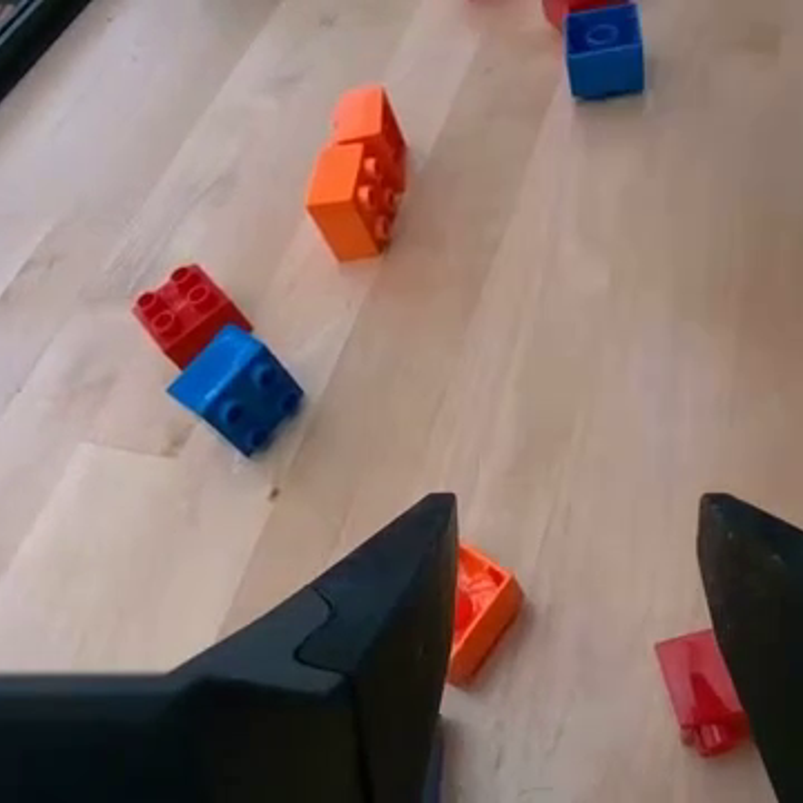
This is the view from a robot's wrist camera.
Which way, right or left, would I slide the gripper in a photo edit to move it toward the small blue block at (235, 387)?
=> left
Which way, leftward or rightward in the camera's view, must the small orange block at (487, 587) be slid to knock into the red block at (184, 311)?
=> leftward
Suppose the red block at (184, 311) stays put and the small orange block at (487, 587) is blown away from it. Would the small orange block at (487, 587) drift to the right in the photo?
=> yes
Where should a text box go to avoid covering the small blue block at (235, 387), left or right?
=> right
